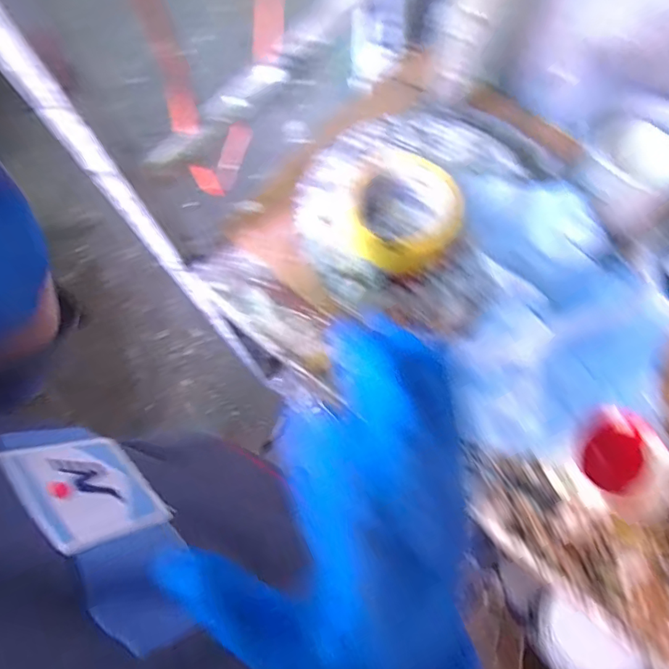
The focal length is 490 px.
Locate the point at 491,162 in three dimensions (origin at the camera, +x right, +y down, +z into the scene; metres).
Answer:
(0.154, -0.168, 0.481)

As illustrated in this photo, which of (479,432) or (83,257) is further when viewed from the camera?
(83,257)

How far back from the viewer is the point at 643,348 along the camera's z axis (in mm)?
424

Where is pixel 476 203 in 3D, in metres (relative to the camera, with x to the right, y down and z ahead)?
(0.126, -0.116, 0.437)

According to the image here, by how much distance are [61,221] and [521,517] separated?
5.543 ft

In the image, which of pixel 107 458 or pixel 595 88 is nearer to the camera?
pixel 107 458

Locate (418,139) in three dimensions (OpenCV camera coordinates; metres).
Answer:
(0.084, -0.196, 0.493)

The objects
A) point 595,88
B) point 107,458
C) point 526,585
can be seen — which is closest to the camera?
point 107,458

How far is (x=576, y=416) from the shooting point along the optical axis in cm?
44.2

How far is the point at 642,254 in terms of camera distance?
50.5 centimetres

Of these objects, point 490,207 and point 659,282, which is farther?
point 659,282

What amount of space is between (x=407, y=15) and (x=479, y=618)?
1.304 meters

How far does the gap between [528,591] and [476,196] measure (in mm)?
680

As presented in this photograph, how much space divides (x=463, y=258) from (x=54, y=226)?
159.4cm

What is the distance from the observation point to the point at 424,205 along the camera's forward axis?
1.485 feet

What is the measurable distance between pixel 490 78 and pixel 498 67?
1.6 cm

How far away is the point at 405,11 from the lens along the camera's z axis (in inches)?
22.29

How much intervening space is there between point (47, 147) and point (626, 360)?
1759mm

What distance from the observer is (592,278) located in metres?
0.431

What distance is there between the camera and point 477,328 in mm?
445

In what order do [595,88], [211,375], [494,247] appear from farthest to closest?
[211,375]
[595,88]
[494,247]

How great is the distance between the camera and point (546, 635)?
72.1 cm

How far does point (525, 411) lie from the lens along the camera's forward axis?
1.492 feet
